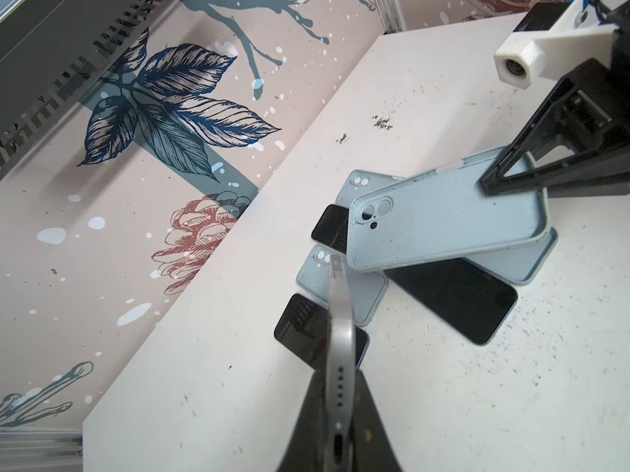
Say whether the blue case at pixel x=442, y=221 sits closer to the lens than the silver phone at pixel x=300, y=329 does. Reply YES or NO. YES
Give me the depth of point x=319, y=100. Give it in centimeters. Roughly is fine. approx. 69 cm
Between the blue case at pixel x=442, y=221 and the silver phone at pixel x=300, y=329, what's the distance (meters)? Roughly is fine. approx. 0.27 m
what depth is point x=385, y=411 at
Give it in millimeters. approx. 290 mm
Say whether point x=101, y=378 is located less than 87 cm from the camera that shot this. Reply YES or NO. YES
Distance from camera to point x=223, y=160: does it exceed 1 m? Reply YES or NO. NO
